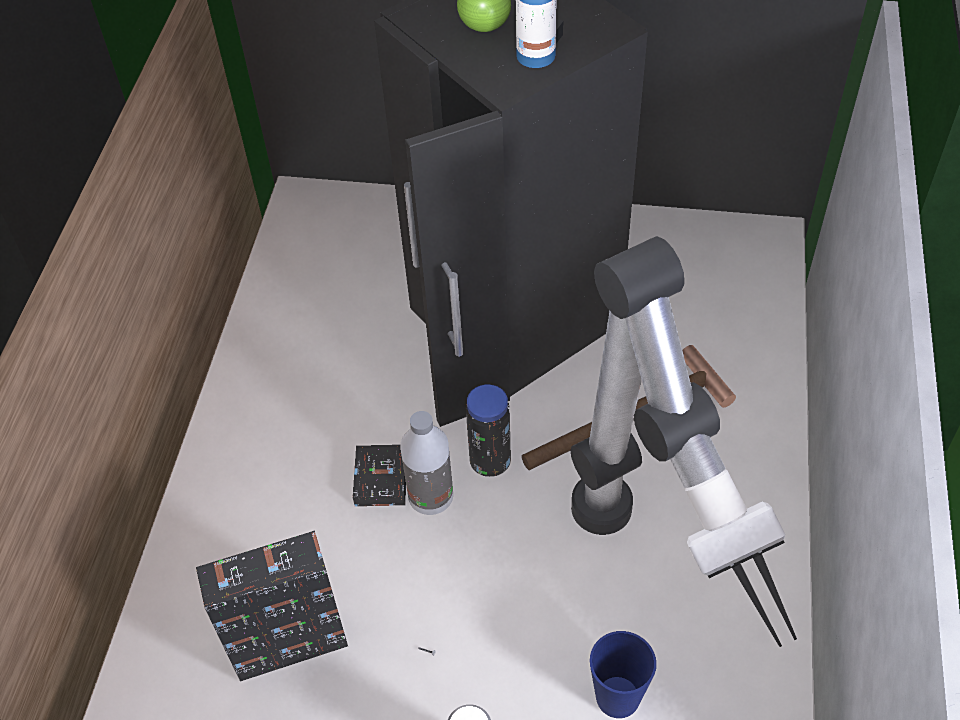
[INFO] the box at column 379, row 476 z distance from camera: 172cm
[INFO] the cup at column 621, row 672 z distance from camera: 154cm
[INFO] farther from lens, the spot at pixel column 937, row 704 or the spot at pixel column 242, row 634: the spot at pixel column 242, row 634
[INFO] estimated depth of the spot at pixel column 328, row 537: 169cm
[INFO] straight-line distance the jar at column 488, row 430 to the box at column 379, row 476: 19cm
[INFO] distance the spot at pixel column 603, row 122 to the cup at column 621, row 672: 70cm
[INFO] the spot at pixel column 437, row 464 camera range: 161cm
